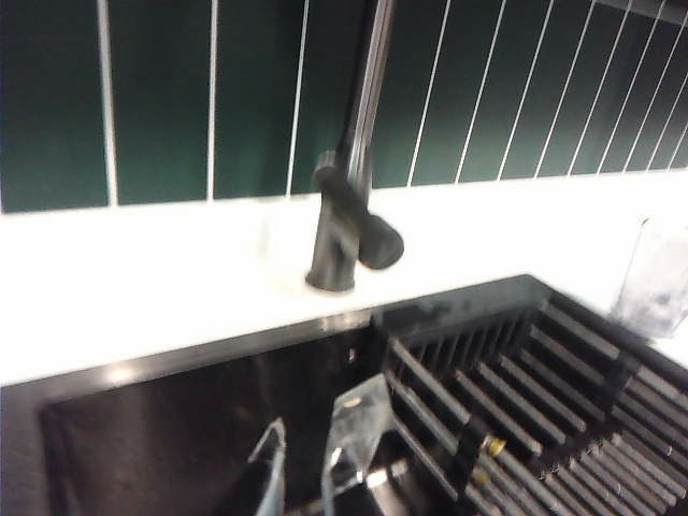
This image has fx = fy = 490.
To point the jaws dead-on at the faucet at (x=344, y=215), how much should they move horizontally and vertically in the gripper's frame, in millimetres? 1 millimetre right / 60 millimetres down.
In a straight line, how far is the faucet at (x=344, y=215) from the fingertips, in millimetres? 257 millimetres.
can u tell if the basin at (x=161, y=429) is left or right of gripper Left.
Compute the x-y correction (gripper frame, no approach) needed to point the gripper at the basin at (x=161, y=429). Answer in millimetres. It's 122 millimetres left and 183 millimetres down.
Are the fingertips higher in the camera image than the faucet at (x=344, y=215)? No.
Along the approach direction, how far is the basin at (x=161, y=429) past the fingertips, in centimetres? 16.9 centimetres.
